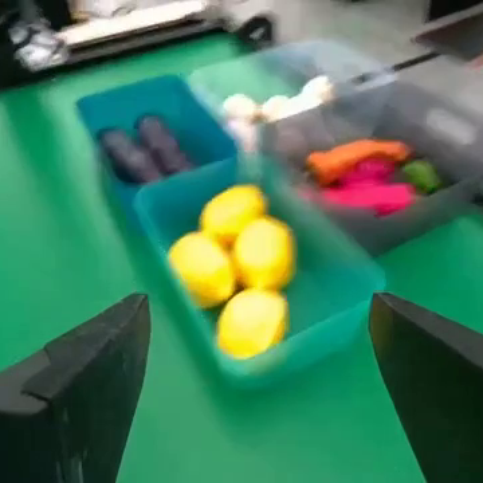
Compute the depth of the grey bin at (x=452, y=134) in camera coordinates. (Unit: metres)

0.45 m.

How far does the carrot lie from the point of view of this shot, in metres?

0.46 m.

how to center the jaws on the grey bin? left or right, up or down, how much
(Unit: metres)

0.23 m right, then 0.00 m up.

